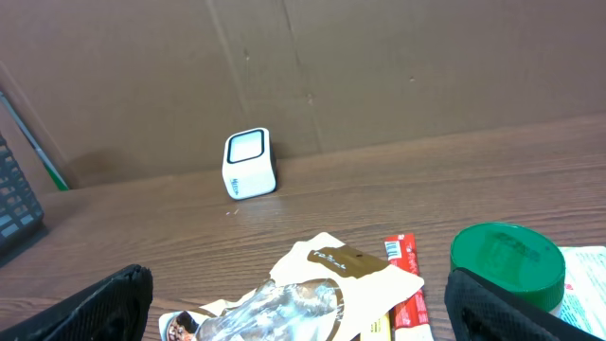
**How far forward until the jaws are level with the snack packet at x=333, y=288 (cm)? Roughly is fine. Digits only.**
14

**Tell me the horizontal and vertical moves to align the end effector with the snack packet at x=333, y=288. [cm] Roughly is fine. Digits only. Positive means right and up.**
+3, -15

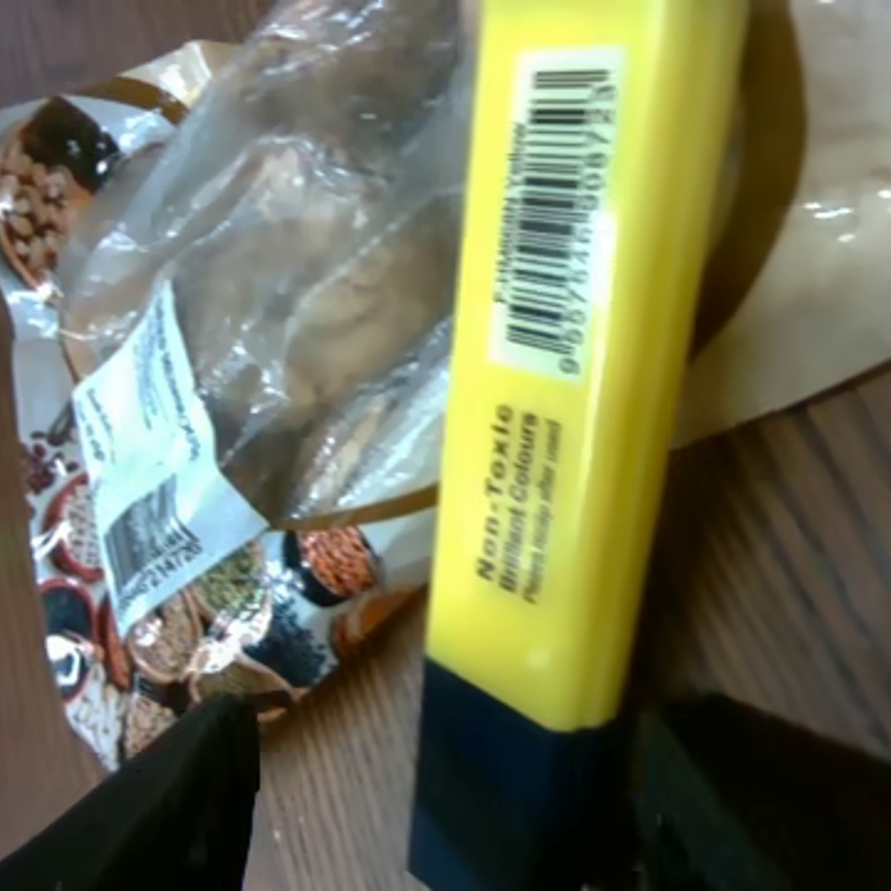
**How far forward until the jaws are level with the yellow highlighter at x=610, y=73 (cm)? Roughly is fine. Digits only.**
1

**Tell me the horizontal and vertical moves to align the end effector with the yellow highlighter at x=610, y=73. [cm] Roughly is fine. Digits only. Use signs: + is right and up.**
+1, +7

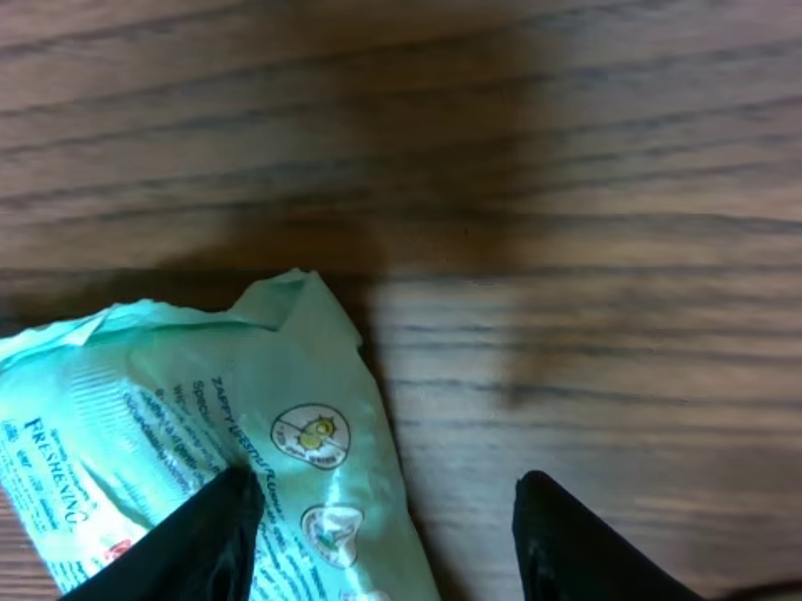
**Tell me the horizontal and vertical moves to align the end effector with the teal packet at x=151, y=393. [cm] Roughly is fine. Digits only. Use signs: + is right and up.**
-4, +2

